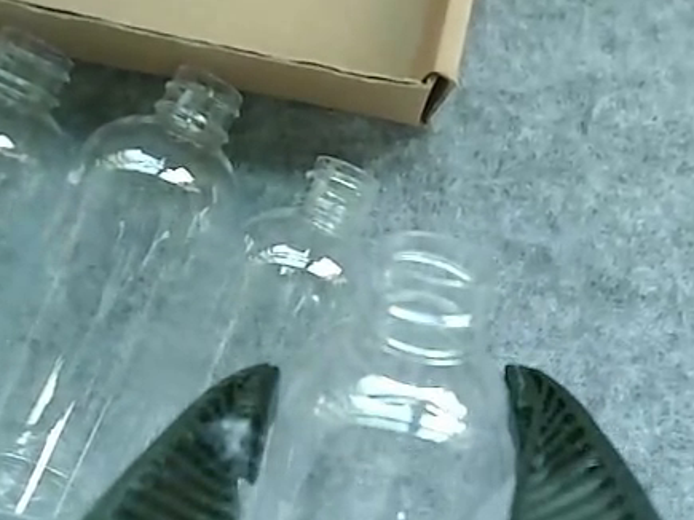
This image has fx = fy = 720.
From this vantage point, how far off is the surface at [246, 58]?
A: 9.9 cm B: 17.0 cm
B
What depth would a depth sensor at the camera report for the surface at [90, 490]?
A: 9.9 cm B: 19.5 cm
B
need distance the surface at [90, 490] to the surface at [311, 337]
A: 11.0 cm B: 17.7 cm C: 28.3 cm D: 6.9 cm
D
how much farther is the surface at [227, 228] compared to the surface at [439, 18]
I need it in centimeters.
2.7 cm
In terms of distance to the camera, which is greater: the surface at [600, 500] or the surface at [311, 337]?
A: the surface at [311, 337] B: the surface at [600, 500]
A
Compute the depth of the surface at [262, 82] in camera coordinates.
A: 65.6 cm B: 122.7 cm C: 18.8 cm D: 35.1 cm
C
